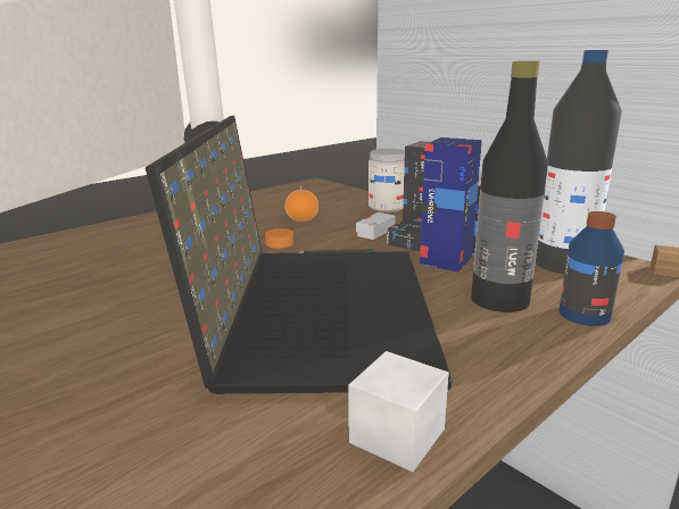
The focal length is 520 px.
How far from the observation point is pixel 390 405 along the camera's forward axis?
0.41 meters

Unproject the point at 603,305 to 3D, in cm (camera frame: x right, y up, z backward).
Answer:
(31.4, -6.0, -62.3)

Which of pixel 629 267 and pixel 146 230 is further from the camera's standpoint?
pixel 146 230

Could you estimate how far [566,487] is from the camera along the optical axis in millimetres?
1340

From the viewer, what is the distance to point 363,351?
565 mm

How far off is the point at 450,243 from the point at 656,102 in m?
0.53

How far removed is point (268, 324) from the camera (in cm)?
62.4

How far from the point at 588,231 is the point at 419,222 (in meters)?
0.35

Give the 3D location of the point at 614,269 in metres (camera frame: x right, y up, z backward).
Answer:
(0.320, -0.018, -0.609)

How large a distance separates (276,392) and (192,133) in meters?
0.48

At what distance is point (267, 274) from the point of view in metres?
0.76

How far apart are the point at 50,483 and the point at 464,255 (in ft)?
1.97

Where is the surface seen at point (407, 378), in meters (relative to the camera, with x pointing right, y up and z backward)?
(0.056, -0.103, -0.433)

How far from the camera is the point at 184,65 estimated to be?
805mm

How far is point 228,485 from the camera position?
16.09 inches

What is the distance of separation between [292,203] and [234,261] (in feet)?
1.18

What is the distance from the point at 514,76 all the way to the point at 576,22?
583 millimetres

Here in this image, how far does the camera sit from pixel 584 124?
702mm

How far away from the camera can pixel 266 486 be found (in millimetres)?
407
